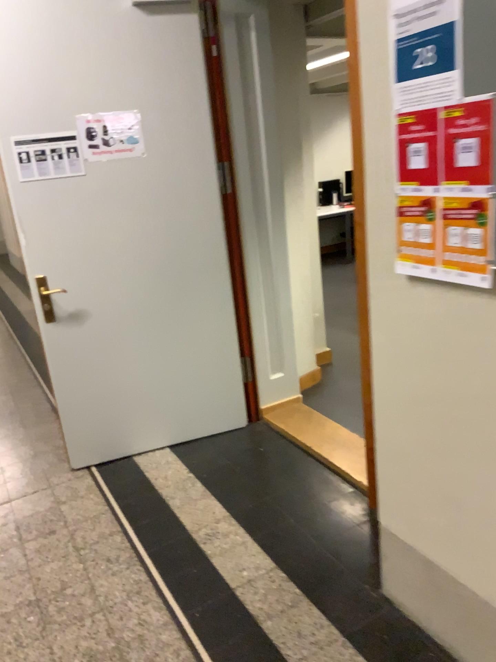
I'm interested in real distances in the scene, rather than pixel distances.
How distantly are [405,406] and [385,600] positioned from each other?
2.55 feet

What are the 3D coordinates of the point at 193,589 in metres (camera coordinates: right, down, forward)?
(-0.20, 1.00, 2.08)

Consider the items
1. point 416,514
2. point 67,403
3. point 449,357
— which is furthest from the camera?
point 67,403

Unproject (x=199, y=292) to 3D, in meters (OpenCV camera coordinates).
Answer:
(-0.26, -0.17, 3.02)

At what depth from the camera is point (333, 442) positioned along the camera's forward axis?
2969 millimetres

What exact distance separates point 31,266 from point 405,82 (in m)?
2.04

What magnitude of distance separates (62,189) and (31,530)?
1610 millimetres

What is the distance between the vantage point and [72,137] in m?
2.62

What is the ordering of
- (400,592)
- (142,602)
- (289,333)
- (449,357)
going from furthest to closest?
(289,333) → (142,602) → (400,592) → (449,357)

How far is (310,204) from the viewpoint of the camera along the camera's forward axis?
3668mm

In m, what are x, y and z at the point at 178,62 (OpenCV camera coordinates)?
(-0.33, -1.27, 2.68)

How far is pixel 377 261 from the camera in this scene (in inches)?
61.7

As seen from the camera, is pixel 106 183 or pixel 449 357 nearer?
pixel 449 357

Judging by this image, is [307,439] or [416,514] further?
[307,439]

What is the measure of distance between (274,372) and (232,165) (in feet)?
4.13

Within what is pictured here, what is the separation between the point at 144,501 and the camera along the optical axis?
2.66m

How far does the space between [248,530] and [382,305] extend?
4.20 feet

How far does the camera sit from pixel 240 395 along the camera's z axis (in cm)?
327

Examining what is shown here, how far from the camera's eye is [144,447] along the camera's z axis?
3.13m

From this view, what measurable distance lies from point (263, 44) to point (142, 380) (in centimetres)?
192

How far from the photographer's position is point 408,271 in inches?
57.0

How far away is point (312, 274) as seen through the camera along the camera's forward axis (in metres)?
3.81

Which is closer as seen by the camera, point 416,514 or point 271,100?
point 416,514
